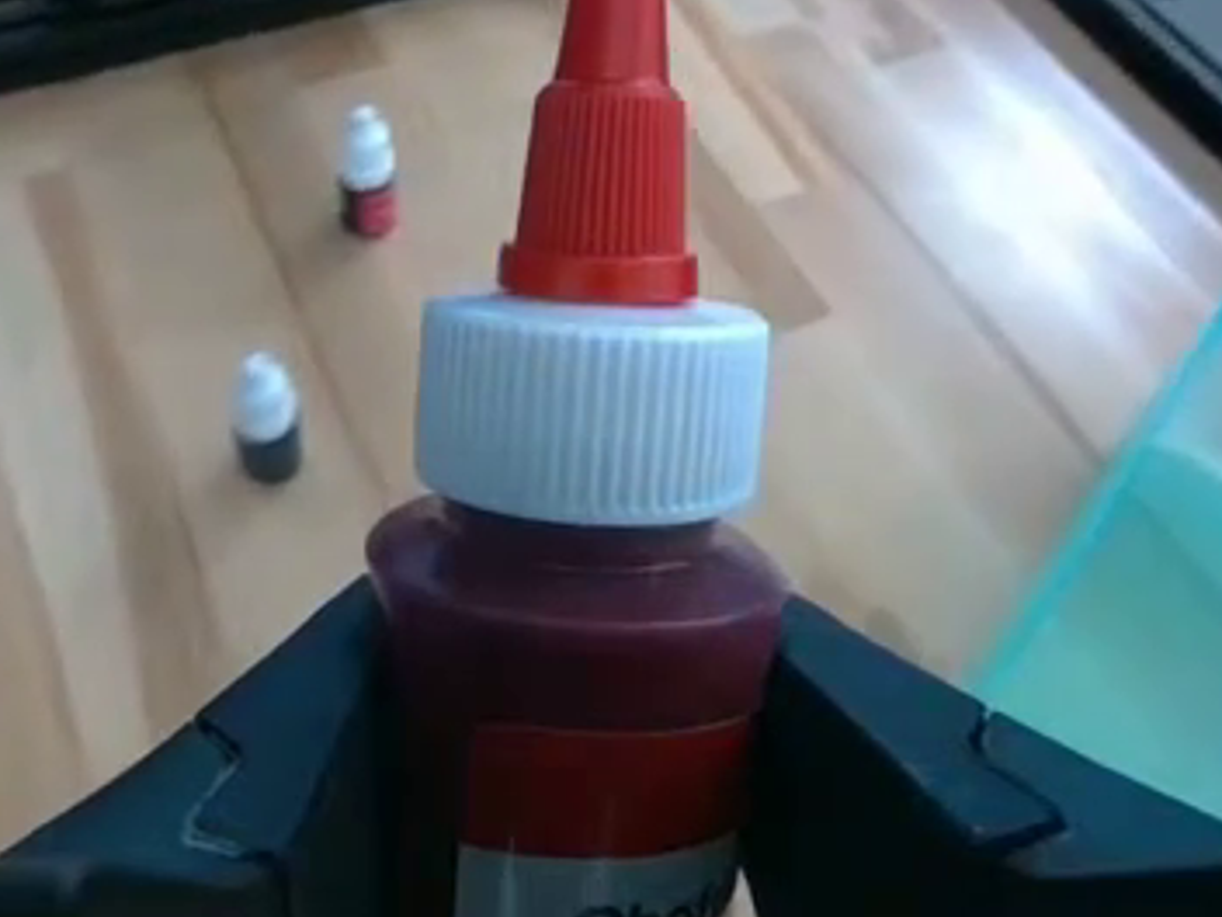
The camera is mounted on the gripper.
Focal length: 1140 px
Prompt: Would the white cap located at column 595, row 401 go between two walls 3cm apart?
Options: Yes | No
Response: Yes

Prompt: what length is the white cap located at column 595, row 401
Options: 0.3cm | 0.6cm | 1.2cm | 2.7cm
Response: 2.7cm

